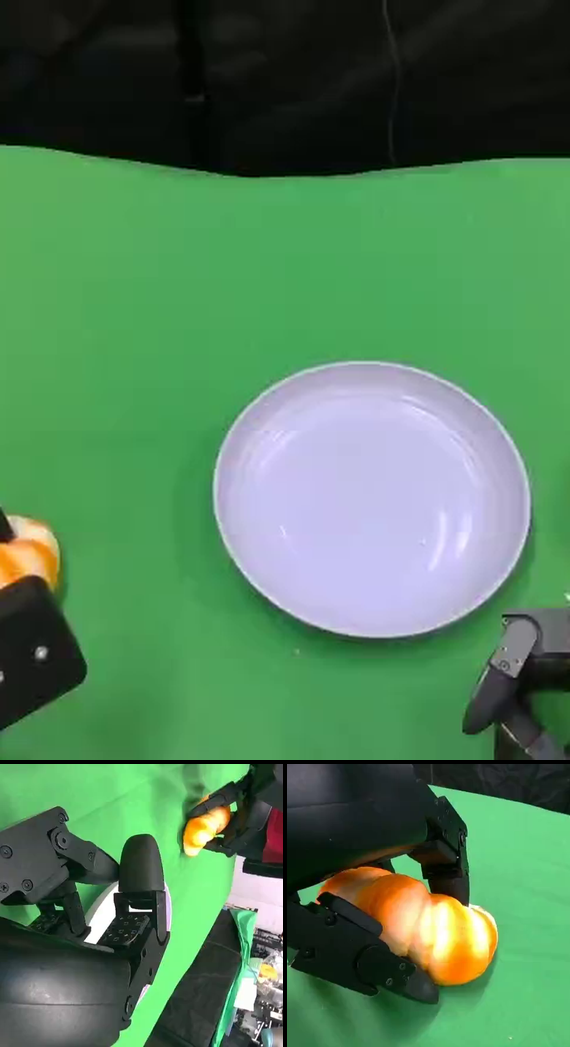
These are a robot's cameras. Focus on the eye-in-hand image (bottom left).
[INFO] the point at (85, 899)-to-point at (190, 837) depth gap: 5.4 in
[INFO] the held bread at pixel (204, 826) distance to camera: 13.5 in
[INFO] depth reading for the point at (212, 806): 13.3 in
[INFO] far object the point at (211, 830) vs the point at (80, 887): the point at (211, 830)
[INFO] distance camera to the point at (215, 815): 13.6 in
